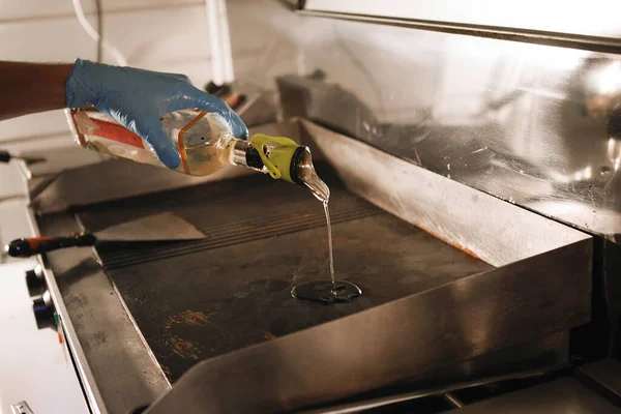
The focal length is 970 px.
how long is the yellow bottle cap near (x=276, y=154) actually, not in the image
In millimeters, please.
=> 60 millimetres
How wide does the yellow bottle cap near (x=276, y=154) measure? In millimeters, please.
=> 41 millimetres
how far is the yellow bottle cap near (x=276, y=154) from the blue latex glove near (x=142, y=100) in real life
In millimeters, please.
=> 173 millimetres
